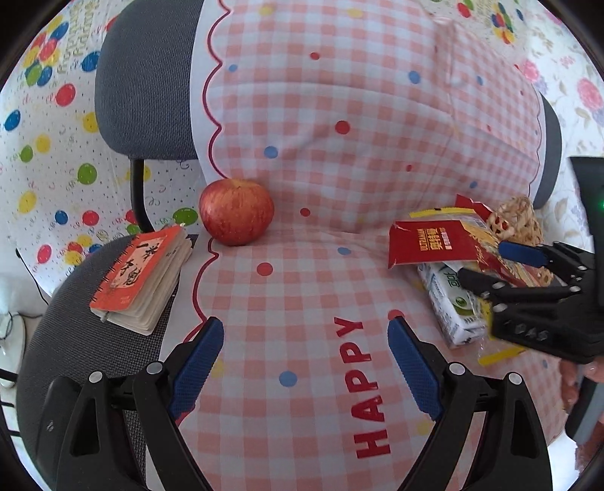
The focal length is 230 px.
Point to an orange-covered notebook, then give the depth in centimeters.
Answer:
[139,279], 15.1 centimeters

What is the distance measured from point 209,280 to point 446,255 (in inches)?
8.61

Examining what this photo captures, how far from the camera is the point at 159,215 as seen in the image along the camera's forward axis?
383 mm

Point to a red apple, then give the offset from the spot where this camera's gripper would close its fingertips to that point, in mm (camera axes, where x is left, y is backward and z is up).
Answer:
(237,211), offset (63, -82, 80)

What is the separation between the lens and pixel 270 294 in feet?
0.648

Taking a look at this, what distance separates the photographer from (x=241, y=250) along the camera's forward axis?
0.763ft

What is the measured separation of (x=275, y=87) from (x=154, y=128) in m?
0.138

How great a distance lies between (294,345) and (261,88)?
0.231 m

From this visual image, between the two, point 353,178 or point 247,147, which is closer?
point 247,147

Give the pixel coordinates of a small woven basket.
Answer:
[517,219]

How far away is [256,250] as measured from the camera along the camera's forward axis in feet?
0.772

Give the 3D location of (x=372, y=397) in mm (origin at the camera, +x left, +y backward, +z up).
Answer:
(-47, -134, -95)

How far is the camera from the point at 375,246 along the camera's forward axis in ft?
0.920

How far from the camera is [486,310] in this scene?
0.151 m

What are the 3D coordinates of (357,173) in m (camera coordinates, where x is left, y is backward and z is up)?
(-0.058, -0.240, 0.094)

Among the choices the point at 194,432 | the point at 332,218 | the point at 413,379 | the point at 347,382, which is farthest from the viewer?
the point at 332,218

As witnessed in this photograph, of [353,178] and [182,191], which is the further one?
[182,191]

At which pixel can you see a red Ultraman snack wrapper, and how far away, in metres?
(430, 241), 0.206 metres

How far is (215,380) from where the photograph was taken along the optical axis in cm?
13.7

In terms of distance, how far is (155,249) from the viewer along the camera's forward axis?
18.3cm

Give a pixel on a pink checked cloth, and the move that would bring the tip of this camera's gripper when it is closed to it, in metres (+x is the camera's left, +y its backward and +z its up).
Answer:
(339, 159), offset (-0.038, -0.099, 0.140)

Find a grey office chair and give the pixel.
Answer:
(143,94)

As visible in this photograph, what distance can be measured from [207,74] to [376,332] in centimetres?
28.5
